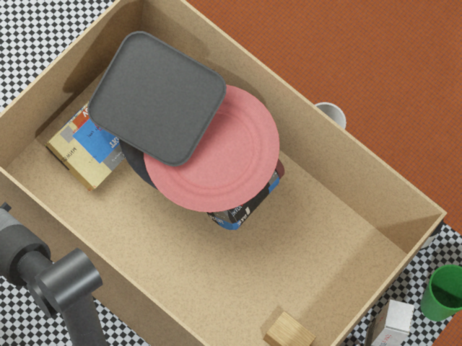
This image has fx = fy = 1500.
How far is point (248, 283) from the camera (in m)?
2.403
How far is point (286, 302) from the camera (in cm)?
239.9
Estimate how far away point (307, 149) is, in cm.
241.5
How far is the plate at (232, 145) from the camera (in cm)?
235.4
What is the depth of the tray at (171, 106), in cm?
231.5
